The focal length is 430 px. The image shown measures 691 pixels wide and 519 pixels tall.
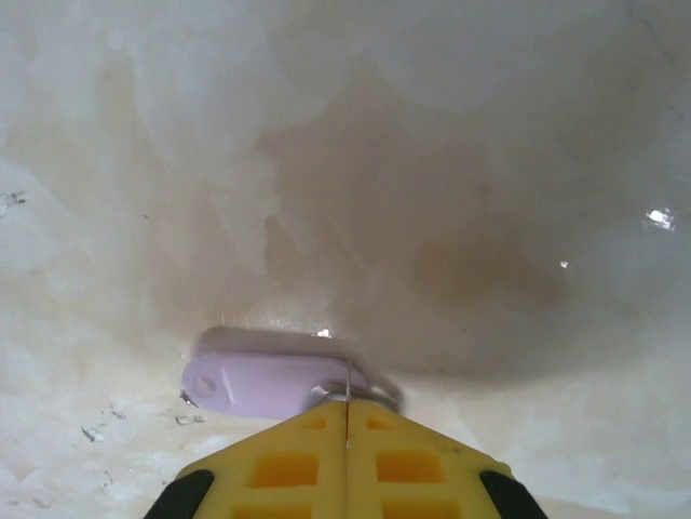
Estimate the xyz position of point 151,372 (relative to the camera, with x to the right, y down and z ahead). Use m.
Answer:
(-0.055, 0.031, 0.120)

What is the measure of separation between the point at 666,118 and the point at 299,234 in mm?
70

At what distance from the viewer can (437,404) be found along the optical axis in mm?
104

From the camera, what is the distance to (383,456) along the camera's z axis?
0.070 m

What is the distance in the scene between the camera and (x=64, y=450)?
0.475 ft

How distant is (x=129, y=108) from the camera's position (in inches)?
3.53

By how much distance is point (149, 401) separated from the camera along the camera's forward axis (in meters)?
0.126

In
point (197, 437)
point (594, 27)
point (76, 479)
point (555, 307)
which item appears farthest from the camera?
point (76, 479)

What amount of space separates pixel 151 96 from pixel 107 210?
0.031 meters

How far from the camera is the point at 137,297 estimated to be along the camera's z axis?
11.0 centimetres

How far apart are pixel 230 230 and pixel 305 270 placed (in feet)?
0.063

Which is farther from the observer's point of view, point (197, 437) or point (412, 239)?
point (197, 437)

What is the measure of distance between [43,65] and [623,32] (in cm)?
11.1

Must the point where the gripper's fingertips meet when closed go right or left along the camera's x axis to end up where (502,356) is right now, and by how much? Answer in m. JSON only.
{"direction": "right", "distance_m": 0.034}

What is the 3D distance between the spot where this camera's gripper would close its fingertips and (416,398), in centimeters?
2.0

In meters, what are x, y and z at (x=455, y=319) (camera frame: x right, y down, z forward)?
(0.024, 0.012, 0.093)

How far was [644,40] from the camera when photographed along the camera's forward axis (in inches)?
2.62

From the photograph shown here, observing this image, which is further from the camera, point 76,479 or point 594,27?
point 76,479

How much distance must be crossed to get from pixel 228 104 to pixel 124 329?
69mm

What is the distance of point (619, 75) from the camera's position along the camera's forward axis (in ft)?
0.226

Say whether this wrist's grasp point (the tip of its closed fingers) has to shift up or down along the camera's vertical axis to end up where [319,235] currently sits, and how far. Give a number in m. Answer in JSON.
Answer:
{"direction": "up", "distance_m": 0.042}

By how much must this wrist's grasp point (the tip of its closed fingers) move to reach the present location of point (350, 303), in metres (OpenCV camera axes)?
(0.000, -0.026, 0.004)

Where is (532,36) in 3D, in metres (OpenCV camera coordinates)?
(0.031, -0.038, 0.069)

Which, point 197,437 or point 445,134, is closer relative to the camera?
point 445,134

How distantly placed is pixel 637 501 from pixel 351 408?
77 mm

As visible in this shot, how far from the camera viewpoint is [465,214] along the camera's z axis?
84mm

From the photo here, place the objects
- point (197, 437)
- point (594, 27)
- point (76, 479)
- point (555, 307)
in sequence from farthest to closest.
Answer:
point (76, 479)
point (197, 437)
point (555, 307)
point (594, 27)
